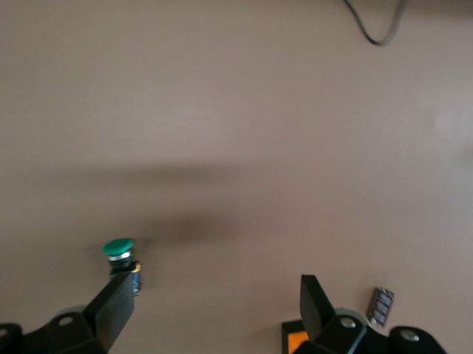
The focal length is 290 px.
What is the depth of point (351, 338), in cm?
9.6
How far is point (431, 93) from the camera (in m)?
0.491
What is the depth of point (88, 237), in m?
0.404
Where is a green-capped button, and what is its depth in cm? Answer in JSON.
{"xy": [117, 247], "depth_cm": 38.9}
